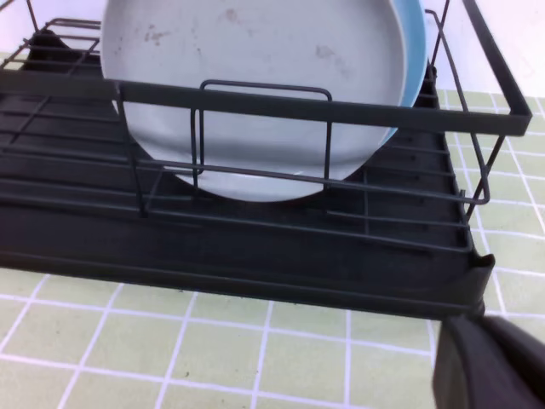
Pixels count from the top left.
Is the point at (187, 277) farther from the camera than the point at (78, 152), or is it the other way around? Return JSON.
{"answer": "point at (78, 152)"}
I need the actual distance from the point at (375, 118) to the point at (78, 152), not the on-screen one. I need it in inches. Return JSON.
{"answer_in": 10.4}
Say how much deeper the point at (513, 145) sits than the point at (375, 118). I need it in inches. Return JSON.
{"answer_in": 9.7}
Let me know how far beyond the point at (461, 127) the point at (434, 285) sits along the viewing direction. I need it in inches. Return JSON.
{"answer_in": 2.7}
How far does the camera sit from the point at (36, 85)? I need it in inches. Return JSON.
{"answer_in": 11.0}
